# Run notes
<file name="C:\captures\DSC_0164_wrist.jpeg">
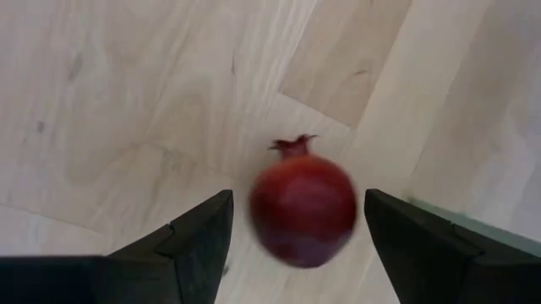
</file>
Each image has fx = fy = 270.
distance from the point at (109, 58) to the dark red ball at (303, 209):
4.0 in
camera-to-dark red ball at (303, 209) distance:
4.1 in
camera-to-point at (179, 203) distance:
5.1 in
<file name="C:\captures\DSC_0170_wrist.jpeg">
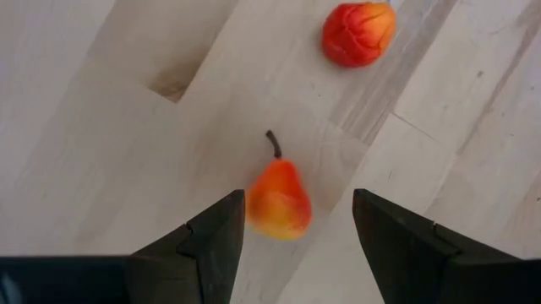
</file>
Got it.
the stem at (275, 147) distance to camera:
5.4 in
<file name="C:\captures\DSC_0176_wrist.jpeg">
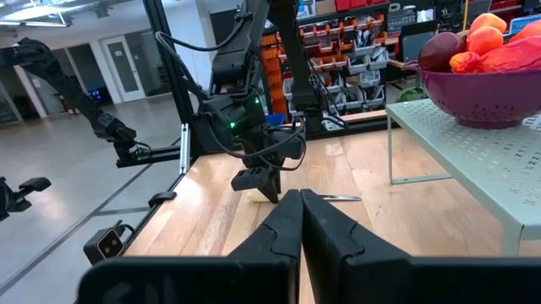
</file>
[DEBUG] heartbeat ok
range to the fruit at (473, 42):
11.3 in
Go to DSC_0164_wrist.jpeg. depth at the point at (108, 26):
4.4 in
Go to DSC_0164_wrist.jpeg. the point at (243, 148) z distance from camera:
5.3 in
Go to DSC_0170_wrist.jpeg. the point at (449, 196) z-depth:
5.8 in
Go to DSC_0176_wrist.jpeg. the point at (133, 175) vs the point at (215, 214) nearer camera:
the point at (215, 214)
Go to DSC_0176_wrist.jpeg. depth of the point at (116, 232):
18.3 in
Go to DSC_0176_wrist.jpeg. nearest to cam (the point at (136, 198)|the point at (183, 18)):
the point at (136, 198)
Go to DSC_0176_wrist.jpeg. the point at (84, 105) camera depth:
30.5 in
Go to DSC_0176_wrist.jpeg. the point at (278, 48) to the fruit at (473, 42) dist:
90.6 in
